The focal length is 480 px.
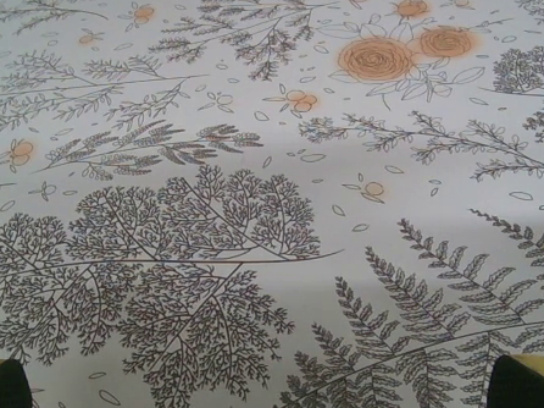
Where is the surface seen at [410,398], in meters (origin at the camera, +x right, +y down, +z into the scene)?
(0.044, 0.062, 0.152)

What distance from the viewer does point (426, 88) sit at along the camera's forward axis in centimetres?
24.5

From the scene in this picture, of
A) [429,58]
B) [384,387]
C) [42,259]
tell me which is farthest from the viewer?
[429,58]

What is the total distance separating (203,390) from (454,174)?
0.447 ft

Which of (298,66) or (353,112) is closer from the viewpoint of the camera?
(353,112)

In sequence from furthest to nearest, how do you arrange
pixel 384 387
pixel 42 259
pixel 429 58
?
pixel 429 58, pixel 42 259, pixel 384 387

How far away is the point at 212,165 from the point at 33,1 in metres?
0.227

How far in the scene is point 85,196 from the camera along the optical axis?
215mm

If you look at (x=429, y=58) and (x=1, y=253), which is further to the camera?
(x=429, y=58)

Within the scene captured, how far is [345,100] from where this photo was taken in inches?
9.57

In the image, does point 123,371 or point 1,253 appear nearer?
point 123,371

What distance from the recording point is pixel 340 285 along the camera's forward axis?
0.586 feet

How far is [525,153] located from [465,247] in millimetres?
61

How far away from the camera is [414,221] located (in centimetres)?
19.4

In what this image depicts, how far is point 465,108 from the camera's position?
234 millimetres

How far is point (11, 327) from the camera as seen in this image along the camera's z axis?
0.175 meters

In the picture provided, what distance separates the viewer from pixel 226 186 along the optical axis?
213 mm

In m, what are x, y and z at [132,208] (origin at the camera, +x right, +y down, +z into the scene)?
(-0.062, 0.002, 0.209)

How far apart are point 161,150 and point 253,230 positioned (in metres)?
0.067

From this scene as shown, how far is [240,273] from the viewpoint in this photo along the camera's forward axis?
0.606ft

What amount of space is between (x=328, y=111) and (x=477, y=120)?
70 mm

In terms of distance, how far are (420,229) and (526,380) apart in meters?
0.111

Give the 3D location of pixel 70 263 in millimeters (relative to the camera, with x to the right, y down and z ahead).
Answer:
(-84, 24, 192)
